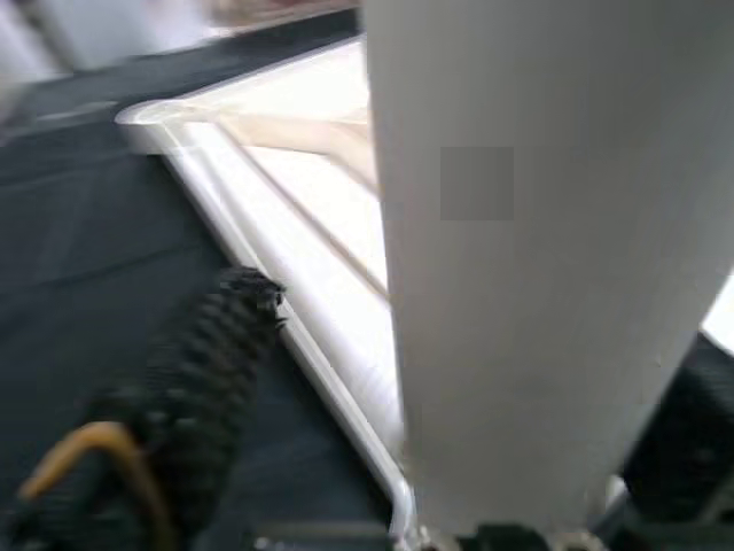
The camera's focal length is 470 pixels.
Question: How much distance separates the camera from the spot at (158, 448)? Use cm. Digits only.
Answer: 6.2

Question: Depth order question: does the spot at (9, 315) come after the spot at (149, 392) going away from the camera? (Y/N)
Answer: Y

Question: What's the depth of the spot at (237, 416) in this frame? Use cm. Digits only.
Answer: 7.4

Question: What's the length of the vector from the spot at (475, 210) to the spot at (9, 315)? Use cm. Digits only.
Answer: 30.9

Question: Distance of the spot at (475, 210) from the lens? Use cm. Digits only.
Answer: 5.6

Question: Taking depth into account, what's the distance between the spot at (149, 392) and the spot at (158, 448)? Use cm. Digits only.
Answer: 0.8

Question: dist the spot at (237, 416) to the spot at (719, 147)? Use cm. Digits only.
Answer: 7.1

